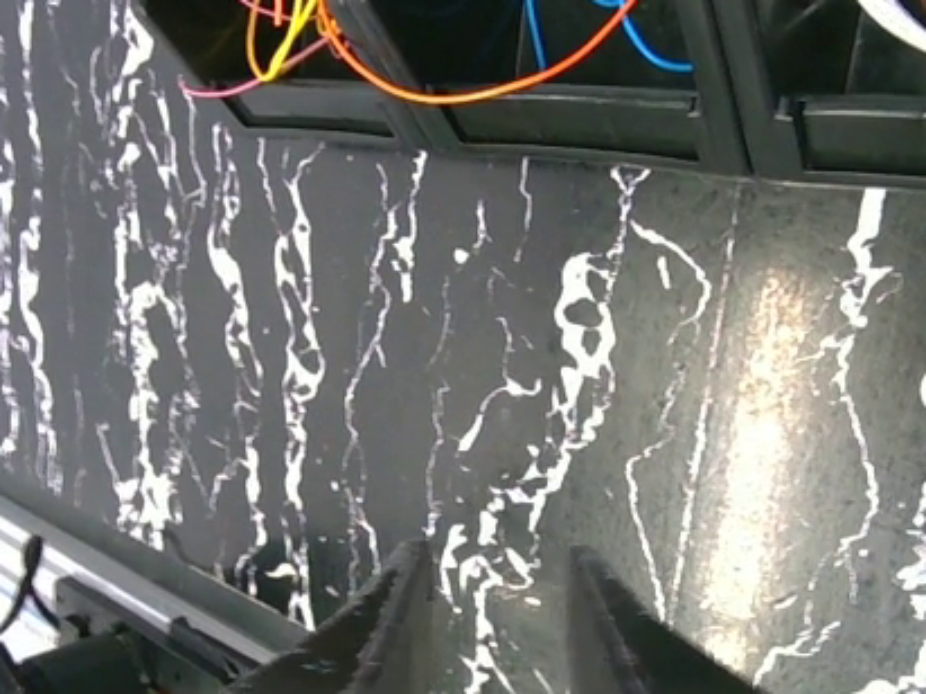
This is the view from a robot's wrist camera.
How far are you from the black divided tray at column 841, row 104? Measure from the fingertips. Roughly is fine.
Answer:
15 centimeters
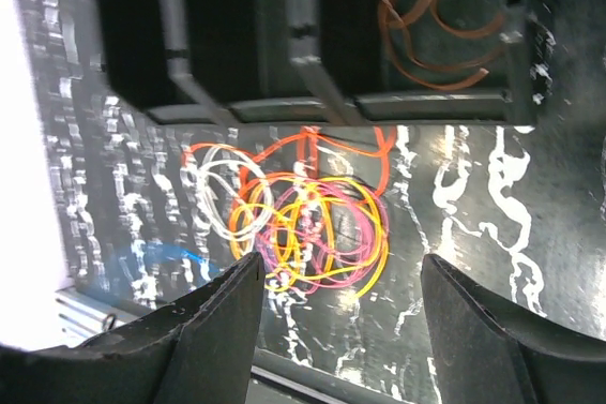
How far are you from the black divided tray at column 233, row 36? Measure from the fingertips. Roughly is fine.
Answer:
26 centimeters
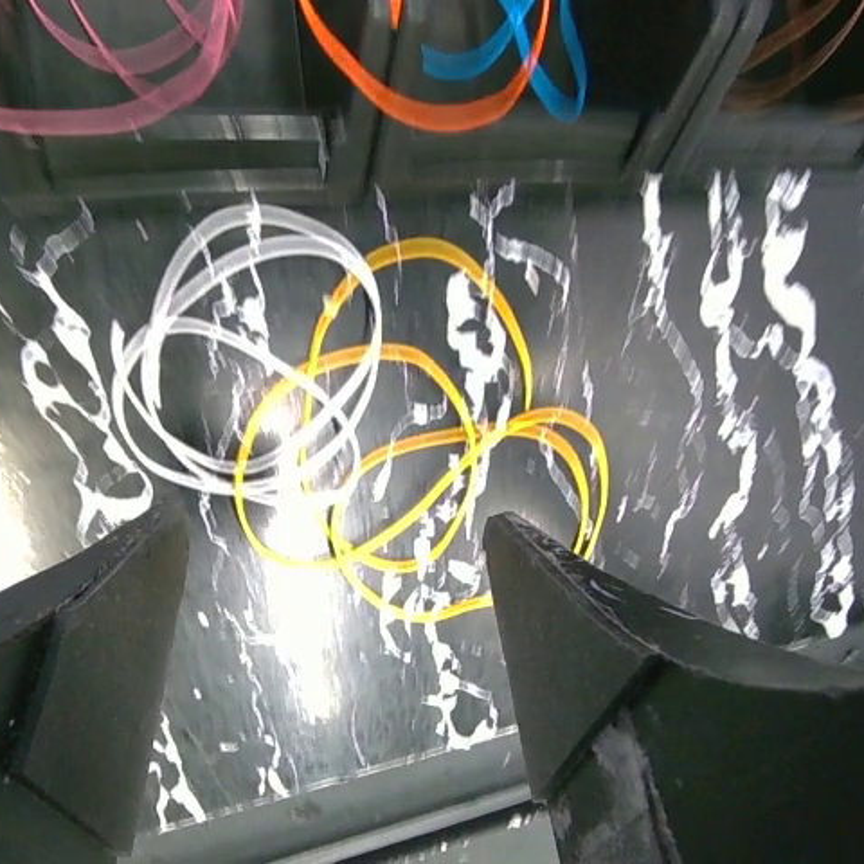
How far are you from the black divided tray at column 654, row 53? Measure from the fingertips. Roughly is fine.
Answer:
22 centimeters
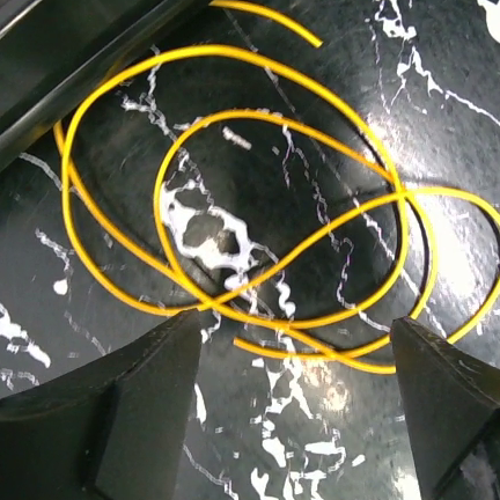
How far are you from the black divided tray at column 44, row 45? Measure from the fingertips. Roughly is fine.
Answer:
11 centimeters
